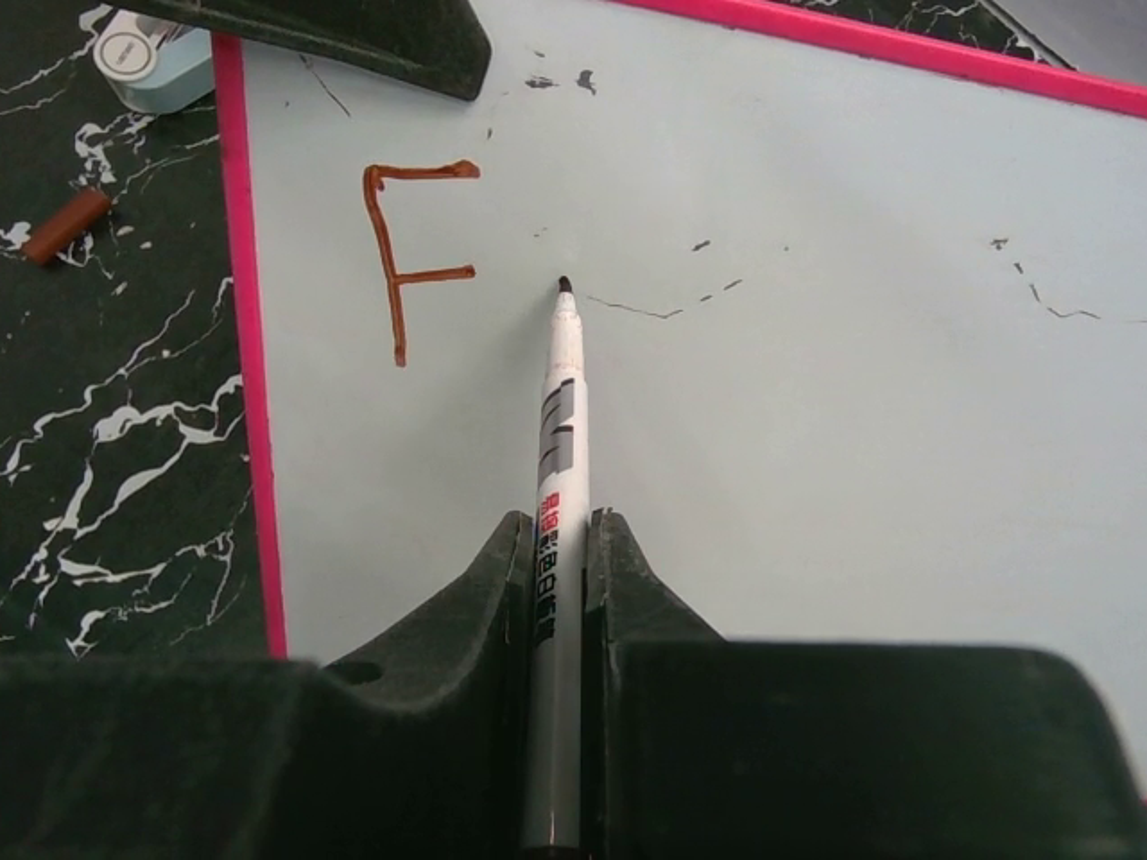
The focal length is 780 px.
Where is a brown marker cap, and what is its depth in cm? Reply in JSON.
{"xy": [67, 226], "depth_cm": 34.8}
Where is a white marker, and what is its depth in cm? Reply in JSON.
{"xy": [560, 412], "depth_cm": 15.8}
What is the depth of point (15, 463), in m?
0.34
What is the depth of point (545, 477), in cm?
14.8
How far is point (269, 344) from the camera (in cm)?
20.2
